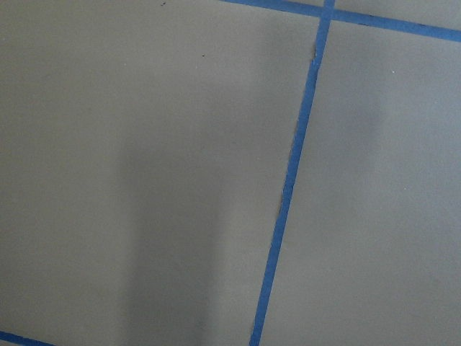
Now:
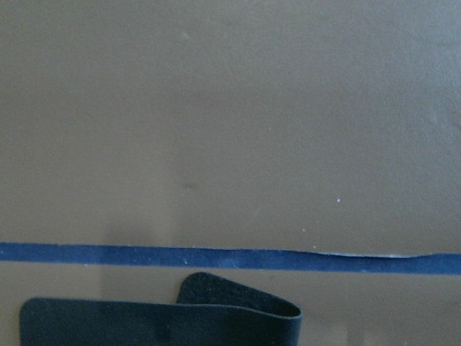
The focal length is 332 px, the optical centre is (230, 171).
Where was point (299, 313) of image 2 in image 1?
out of view
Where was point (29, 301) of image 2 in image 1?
out of view
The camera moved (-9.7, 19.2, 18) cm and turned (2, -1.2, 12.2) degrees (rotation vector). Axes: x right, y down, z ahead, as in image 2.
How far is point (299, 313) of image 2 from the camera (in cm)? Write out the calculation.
In image 1: out of view, so can't triangulate
Estimated depth ≈ 17.3 cm
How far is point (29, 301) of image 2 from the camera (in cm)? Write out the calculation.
In image 1: out of view, so can't triangulate
Estimated depth ≈ 17.4 cm
